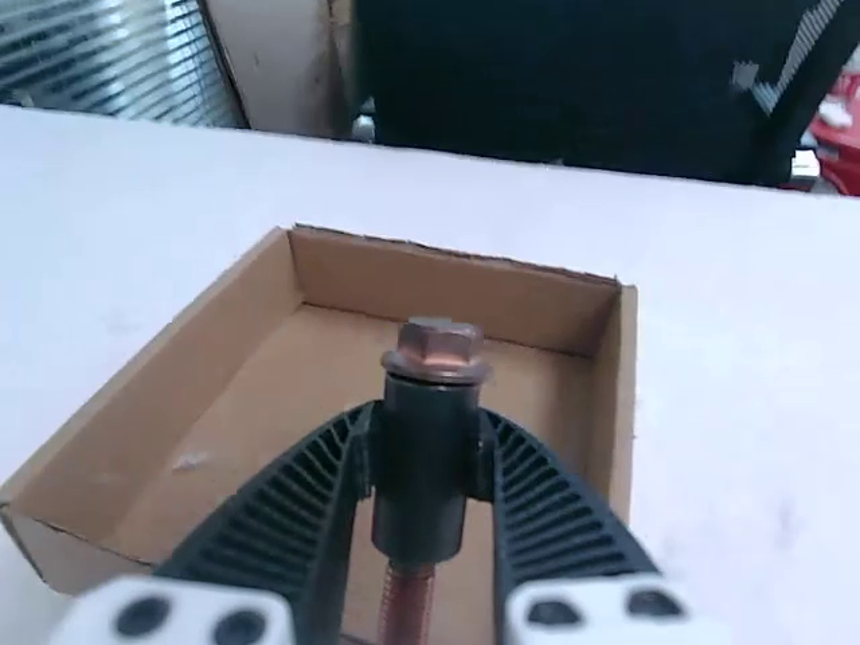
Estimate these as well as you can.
> Does the copper bolt measure less than 1.5 inches from side to side?
yes
> Depth of the copper bolt from the viewer? Roughly is fine. Don't use digits.
five inches
> please estimate depth for the black sleeve
Roughly is fine. Don't use digits.
five inches
